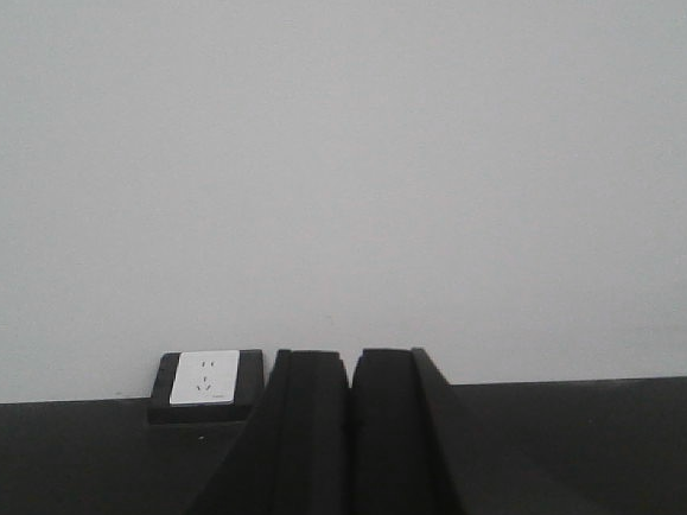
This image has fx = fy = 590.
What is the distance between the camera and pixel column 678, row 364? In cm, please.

about 89.4cm

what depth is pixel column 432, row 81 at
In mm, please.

about 811mm

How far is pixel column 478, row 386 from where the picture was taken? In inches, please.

about 35.0in

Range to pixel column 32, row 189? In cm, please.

about 83.4cm

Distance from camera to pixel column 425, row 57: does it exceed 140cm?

no

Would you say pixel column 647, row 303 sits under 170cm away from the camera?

yes

